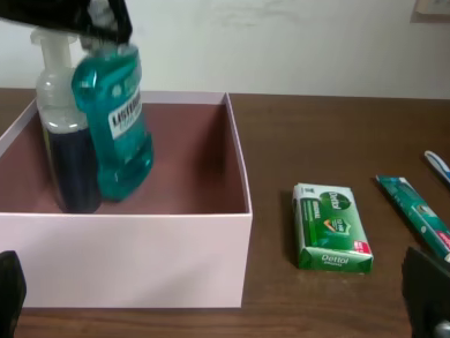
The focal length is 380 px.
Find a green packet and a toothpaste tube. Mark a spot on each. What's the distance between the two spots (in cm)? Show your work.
Green packet: at (330, 234), depth: about 30.8 cm
Toothpaste tube: at (439, 235), depth: about 32.0 cm
Gap across the image: about 9.8 cm
Depth gap = 32.0 - 30.8 = 1.2 cm
Straight-line distance = sqrt(gap across the image^2 + depth gap^2) = sqrt(9.8^2 + 1.2^2) = 9.9 cm
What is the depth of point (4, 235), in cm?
23.0
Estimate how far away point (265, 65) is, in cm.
60.6
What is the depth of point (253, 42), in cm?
58.7
